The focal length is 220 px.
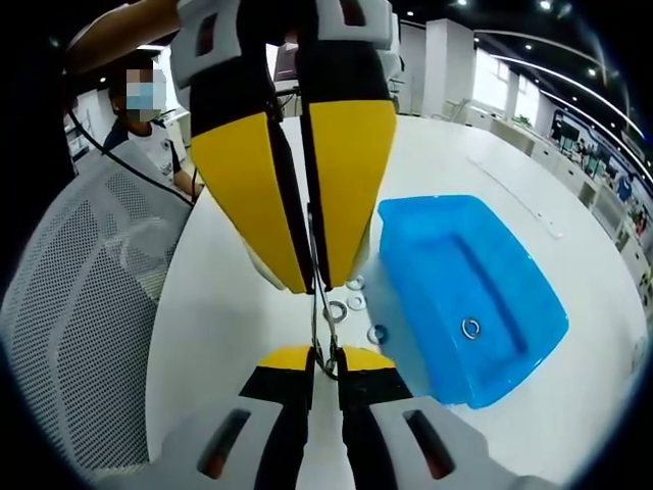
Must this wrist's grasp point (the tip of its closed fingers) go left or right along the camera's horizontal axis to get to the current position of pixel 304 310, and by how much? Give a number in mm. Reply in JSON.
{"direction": "left", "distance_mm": 23}

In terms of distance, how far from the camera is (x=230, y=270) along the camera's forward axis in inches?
7.63

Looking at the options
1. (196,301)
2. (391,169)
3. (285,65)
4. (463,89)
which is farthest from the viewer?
(463,89)

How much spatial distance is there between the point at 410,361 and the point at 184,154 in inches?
154.56

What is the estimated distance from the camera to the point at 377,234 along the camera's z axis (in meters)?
0.23

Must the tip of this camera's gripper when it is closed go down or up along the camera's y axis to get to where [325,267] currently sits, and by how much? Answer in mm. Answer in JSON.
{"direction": "up", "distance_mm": 57}

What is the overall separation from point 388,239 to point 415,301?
0.188ft

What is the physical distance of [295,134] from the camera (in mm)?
504

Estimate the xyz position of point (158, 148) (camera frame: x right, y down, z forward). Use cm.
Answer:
(-62.7, -37.4, 54.9)

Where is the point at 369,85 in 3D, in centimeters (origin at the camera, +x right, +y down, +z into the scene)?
(1.0, -4.0, 4.1)

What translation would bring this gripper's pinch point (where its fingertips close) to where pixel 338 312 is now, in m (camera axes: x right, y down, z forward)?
(0.004, -0.013, 0.037)

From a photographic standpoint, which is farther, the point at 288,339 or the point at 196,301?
the point at 196,301

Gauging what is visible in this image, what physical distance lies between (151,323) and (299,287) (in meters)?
0.23

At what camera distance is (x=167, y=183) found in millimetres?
238

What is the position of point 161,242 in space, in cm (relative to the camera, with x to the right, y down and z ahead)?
(-20.9, -0.9, 21.3)

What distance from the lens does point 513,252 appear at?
0.14 meters

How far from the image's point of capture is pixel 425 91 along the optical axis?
2929 mm

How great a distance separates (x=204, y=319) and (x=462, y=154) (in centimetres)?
59.8

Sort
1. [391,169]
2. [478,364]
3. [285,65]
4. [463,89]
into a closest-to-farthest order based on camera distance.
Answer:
[478,364] → [391,169] → [285,65] → [463,89]

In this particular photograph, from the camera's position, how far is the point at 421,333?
130 millimetres

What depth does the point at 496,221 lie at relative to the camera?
160 mm

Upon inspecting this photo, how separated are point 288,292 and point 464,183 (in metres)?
0.34

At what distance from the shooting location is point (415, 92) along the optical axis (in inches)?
128.07

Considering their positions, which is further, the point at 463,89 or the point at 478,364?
the point at 463,89

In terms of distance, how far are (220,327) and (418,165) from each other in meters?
0.39

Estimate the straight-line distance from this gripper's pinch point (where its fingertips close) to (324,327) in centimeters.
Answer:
2.9
